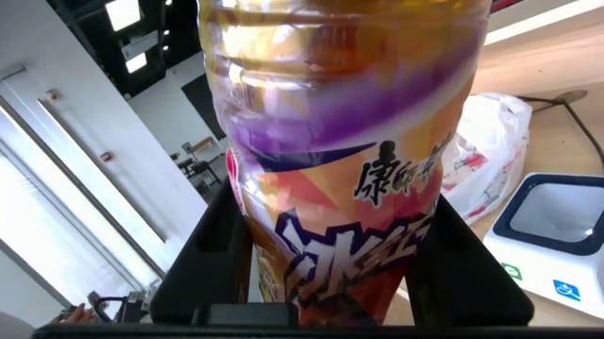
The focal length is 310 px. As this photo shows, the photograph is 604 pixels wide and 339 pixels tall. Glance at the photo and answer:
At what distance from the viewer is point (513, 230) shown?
0.32 meters

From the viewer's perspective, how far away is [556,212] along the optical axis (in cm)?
31.0

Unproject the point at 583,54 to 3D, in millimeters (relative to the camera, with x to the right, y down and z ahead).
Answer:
(490, -201, 548)

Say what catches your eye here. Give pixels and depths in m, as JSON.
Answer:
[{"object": "shopping bag", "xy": [481, 146], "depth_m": 0.567}, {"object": "bottle", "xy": [340, 142], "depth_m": 0.062}, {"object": "scanner", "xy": [546, 231], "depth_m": 0.302}]

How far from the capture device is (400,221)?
0.08 m

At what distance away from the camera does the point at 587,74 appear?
0.56 meters

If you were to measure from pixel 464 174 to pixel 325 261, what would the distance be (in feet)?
1.79

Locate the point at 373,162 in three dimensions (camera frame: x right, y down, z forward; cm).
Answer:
(1.5, -0.1, 6.5)

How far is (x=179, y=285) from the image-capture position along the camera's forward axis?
2.78 inches

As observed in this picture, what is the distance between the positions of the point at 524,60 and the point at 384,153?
74.2 centimetres

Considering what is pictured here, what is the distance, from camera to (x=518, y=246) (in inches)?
12.09

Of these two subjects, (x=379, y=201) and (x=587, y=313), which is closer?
(x=379, y=201)

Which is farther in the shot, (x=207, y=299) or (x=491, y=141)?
(x=491, y=141)

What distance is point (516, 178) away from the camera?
449 millimetres

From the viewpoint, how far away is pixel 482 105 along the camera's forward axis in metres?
0.58

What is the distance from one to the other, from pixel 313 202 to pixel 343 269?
2.3cm

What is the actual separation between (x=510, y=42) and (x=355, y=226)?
73.5 centimetres

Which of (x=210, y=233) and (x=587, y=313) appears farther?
(x=587, y=313)
